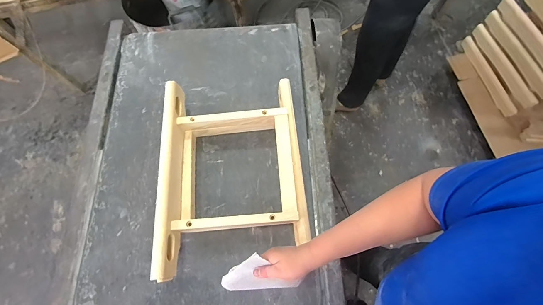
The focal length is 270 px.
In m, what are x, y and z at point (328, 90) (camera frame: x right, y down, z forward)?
(0.207, -0.225, 0.969)

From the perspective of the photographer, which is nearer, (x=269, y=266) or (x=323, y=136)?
(x=269, y=266)

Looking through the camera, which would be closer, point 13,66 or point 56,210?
point 56,210

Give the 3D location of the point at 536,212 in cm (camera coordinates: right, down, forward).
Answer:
(17.1, 3.9, 17.2)

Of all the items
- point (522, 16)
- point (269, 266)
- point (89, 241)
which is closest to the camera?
point (269, 266)

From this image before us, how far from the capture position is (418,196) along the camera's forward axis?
15.07 inches

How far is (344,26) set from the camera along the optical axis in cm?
184.7

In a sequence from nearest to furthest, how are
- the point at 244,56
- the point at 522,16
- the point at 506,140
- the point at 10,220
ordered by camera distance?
the point at 244,56 → the point at 522,16 → the point at 506,140 → the point at 10,220

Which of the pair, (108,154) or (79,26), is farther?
(79,26)

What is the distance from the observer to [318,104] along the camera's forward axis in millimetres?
813

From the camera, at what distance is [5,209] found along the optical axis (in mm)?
1495

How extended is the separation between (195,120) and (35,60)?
1301 millimetres

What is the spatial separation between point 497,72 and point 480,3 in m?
0.786

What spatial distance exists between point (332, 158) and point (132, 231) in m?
1.076

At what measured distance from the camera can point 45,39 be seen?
176.5 cm

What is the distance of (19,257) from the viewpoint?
1.427 metres

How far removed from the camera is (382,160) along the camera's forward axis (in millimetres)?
1457

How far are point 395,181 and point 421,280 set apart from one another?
4.181 ft

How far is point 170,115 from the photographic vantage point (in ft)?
2.249

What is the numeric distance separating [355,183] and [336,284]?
0.835 metres

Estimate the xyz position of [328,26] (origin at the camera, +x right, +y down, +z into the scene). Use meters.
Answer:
(0.188, -0.417, 0.880)

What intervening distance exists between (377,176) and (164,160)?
1.153 meters

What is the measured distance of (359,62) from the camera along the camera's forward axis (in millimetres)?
1251
